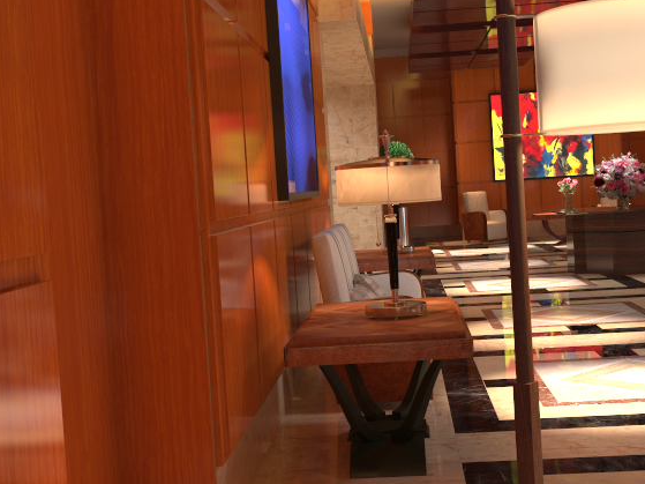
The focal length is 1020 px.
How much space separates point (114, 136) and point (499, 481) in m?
1.97

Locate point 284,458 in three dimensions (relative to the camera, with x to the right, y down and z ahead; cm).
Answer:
(-17, 96, 454)

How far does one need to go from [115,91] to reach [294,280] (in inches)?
102

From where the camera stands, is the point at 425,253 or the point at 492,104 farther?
the point at 492,104

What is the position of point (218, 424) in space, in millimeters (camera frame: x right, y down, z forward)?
(-352, 619, 3483)

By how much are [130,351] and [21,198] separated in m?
1.80

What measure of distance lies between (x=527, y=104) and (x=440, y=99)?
2.80m

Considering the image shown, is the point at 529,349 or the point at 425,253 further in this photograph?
the point at 425,253

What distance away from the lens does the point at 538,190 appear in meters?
20.1

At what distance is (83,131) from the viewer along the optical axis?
3.30 metres

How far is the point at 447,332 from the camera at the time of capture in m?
3.89

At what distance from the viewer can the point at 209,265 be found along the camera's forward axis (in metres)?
3.46

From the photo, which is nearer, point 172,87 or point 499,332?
point 172,87

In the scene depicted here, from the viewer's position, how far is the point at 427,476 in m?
4.11

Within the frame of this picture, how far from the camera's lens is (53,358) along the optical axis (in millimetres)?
1836

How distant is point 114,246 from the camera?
3.45 metres

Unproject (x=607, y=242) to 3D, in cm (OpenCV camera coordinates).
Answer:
(330, 0, 1178)

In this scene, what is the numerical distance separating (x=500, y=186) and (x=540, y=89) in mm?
18820

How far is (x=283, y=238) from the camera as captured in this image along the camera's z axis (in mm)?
5398

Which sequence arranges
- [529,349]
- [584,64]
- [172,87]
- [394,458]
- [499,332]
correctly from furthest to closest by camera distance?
[499,332] > [394,458] > [172,87] > [529,349] > [584,64]

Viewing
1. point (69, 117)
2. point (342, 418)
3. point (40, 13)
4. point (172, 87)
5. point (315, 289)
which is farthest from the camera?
point (315, 289)

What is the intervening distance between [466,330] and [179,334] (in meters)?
1.23

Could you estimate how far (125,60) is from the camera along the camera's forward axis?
341 cm
